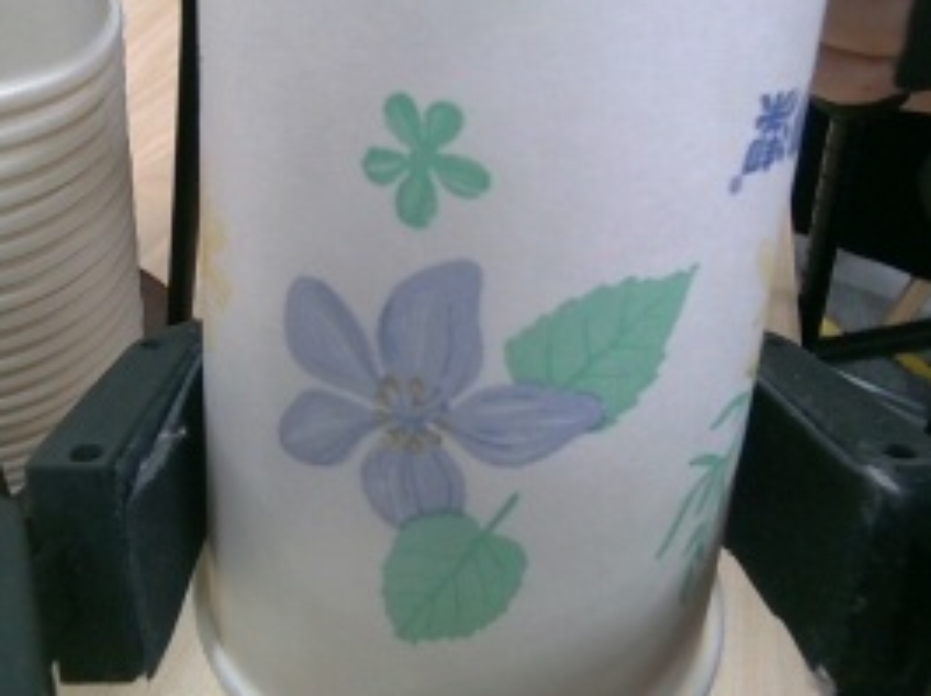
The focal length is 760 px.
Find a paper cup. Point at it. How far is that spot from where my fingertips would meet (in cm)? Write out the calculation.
Where the fingertips would meet: at (447, 372), depth ~ 11.4 cm
Paper cup: at (509, 71), depth ~ 4.9 cm
Forward = object depth - fingertip depth = 4.9 - 11.4 = -6.5 cm
Right of the fingertips ~ -0.1 cm
Down from the fingertips ~ -2.4 cm
Total distance = sqrt(forward**2 + right**2 + down**2) = sqrt((-6.5)**2 + (-0.1)**2 + (-2.4)**2) = 6.9 cm
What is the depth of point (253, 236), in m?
0.06
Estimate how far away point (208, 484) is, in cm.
7.7
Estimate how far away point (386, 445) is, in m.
0.06
